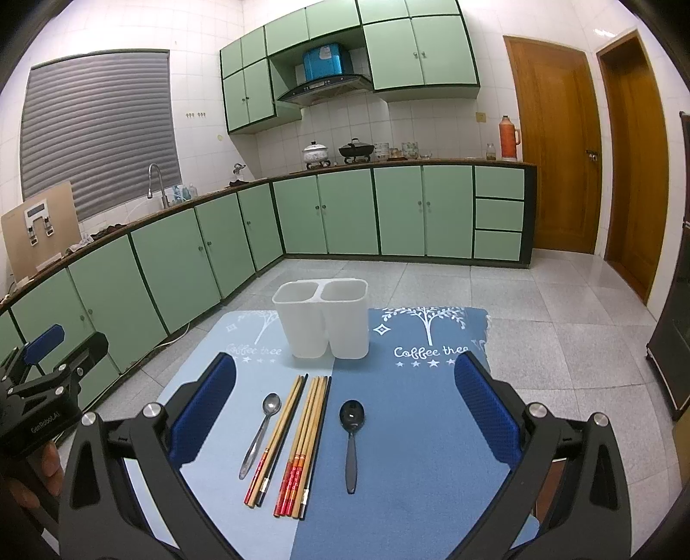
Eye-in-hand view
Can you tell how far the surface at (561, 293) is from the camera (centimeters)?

133.3

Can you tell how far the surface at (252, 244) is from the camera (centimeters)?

205.9

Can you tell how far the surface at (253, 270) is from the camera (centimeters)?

208.7

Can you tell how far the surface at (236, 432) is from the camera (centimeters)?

32.2

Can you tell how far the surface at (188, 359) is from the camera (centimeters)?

48.0

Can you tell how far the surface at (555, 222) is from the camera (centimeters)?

184.4

